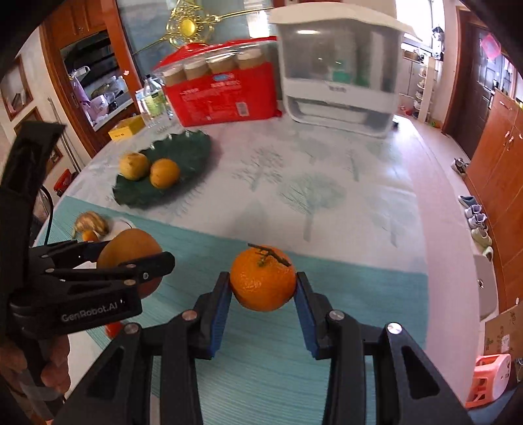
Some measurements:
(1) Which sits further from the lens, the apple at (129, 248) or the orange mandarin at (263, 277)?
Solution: The apple, it's more distant.
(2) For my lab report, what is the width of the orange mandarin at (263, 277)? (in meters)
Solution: Probably around 0.037 meters.
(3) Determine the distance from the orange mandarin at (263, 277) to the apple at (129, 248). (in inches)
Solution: ~4.1 inches
